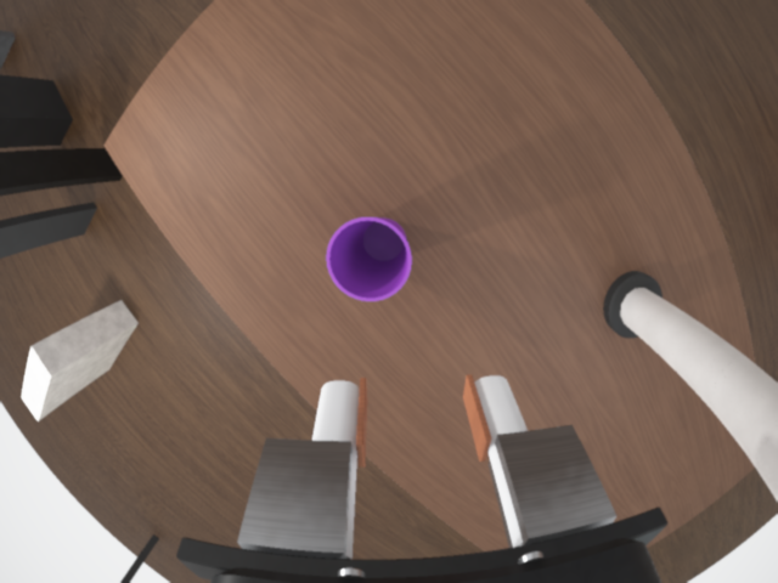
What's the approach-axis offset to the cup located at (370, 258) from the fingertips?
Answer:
approximately 30.8 cm
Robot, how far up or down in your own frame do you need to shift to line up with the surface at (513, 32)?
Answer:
20.7 cm up
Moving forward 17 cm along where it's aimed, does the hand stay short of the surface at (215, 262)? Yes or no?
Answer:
yes
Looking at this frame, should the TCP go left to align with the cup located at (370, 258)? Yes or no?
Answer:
yes
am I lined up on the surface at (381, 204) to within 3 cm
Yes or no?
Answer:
yes
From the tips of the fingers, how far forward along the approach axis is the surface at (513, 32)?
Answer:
approximately 34.3 cm
